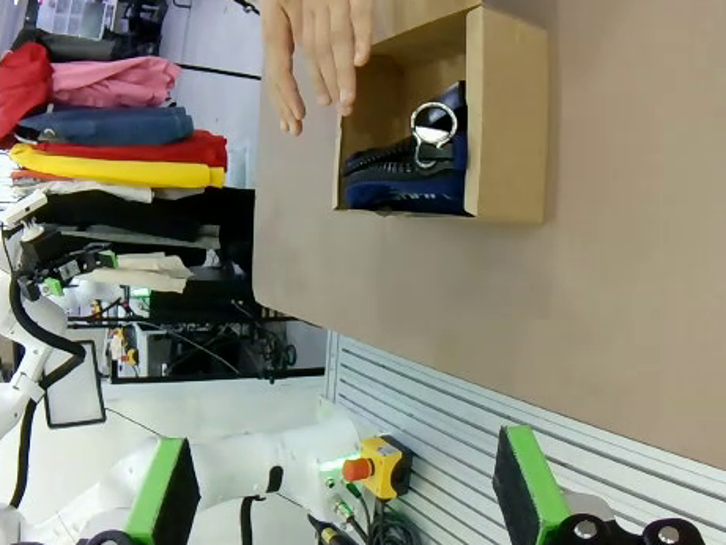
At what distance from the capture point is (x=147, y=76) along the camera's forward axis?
193.2 centimetres

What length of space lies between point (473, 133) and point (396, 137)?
0.774ft

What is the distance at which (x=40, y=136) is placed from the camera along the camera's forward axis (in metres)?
1.71

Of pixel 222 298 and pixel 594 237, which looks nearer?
pixel 594 237

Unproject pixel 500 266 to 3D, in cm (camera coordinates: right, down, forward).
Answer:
(13.3, -0.6, 54.6)

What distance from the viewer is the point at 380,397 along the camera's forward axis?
952mm

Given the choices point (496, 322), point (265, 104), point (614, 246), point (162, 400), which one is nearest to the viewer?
point (614, 246)

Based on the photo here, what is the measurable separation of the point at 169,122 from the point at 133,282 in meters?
0.59

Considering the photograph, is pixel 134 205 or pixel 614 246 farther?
pixel 134 205

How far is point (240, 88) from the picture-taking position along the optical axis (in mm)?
3681

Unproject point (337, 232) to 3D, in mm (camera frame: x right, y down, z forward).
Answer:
(-36, -58, 818)

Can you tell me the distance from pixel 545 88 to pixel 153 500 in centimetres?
47.5

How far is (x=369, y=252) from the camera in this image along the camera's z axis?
746 mm

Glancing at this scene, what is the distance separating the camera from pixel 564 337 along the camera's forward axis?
473mm

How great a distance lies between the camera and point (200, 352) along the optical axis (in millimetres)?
3390

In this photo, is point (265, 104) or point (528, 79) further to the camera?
point (265, 104)

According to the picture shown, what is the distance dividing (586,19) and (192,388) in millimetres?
1071

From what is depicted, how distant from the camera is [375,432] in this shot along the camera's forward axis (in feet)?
3.16

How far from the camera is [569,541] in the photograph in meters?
0.10

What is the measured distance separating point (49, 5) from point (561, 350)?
7.94m

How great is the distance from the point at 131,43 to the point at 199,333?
4573mm

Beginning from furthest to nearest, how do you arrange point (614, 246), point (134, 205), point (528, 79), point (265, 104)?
1. point (134, 205)
2. point (265, 104)
3. point (528, 79)
4. point (614, 246)

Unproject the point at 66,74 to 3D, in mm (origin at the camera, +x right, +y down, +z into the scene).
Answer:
(-1063, -722, 1788)
